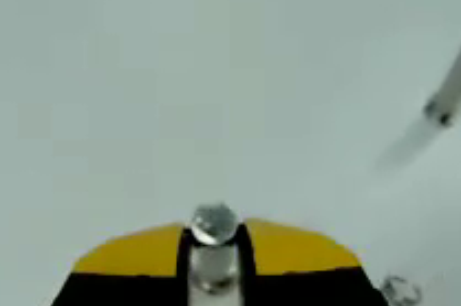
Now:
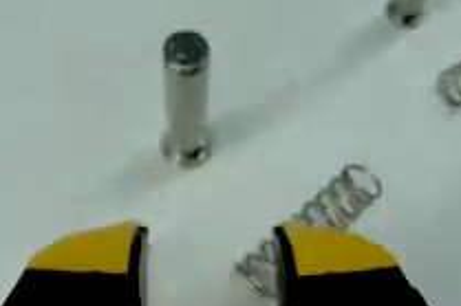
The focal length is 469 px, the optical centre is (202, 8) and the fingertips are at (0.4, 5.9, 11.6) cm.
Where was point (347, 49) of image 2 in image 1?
[386, 155]
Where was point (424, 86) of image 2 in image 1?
out of view
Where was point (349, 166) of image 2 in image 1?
[392, 278]
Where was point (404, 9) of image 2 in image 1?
[441, 110]
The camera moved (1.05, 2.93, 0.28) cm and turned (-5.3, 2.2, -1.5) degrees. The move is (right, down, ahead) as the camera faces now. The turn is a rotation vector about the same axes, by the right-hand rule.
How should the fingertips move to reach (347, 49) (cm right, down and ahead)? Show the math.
Match in image 1: (386, 155)
Lens distortion: too large to triangulate
Estimated depth ≈ 18.2 cm
Right of the camera ≈ 5.9 cm
Down from the camera ≈ 1.7 cm
From the fingertips = (right, down, depth) - fingertips = (5.9, 1.7, 18.2) - (0.4, 5.9, 11.6) = (5.5, -4.2, 6.6) cm
Would closing now pinch that exact spot? no
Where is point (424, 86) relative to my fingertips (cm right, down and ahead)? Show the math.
Match in image 1: out of view, so can't triangulate
Estimated depth ≈ 17.1 cm
Right of the camera ≈ 8.9 cm
Down from the camera ≈ 3.2 cm
From the fingertips = (right, down, depth) - fingertips = (8.9, 3.2, 17.1) - (0.4, 5.9, 11.6) = (8.5, -2.7, 5.5) cm
Would closing now pinch that exact spot? no
